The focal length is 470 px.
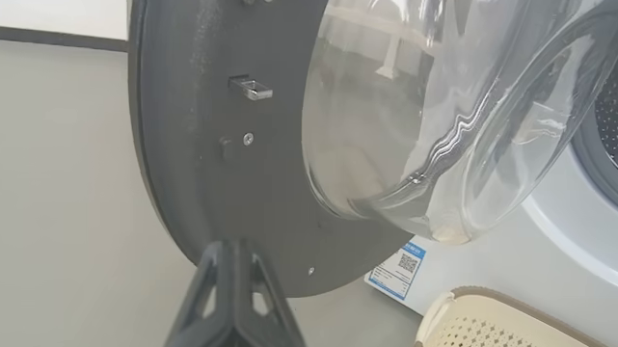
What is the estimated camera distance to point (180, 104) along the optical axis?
0.733 feet

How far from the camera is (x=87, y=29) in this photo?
1375 mm

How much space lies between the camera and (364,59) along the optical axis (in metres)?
0.272

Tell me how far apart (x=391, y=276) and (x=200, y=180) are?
0.564m

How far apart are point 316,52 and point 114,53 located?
4.587 feet

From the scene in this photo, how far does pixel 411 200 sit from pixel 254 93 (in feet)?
0.439

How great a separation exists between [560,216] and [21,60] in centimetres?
138.7

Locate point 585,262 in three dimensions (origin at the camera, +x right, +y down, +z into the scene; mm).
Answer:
(329, 107, 601)

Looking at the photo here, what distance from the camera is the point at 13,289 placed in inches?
24.45

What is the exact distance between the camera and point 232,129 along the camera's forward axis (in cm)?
24.4

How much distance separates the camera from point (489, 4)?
281mm

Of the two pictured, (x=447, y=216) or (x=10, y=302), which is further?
(x=10, y=302)

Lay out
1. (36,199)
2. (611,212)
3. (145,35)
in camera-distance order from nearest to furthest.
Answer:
1. (145,35)
2. (611,212)
3. (36,199)

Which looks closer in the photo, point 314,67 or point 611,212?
point 314,67

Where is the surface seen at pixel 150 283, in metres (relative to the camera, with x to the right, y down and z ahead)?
(-0.240, 0.170, 0.691)

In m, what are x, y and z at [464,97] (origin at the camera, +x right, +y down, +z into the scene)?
(0.091, -0.045, 0.290)

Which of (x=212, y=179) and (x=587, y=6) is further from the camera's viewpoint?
(x=587, y=6)

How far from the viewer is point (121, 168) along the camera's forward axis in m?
0.931

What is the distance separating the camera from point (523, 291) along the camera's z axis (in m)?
0.649

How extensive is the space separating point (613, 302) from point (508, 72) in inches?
17.12

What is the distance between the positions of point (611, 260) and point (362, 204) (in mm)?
419

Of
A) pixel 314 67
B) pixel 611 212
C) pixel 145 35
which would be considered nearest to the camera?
pixel 145 35

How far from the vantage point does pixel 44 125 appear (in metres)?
1.013
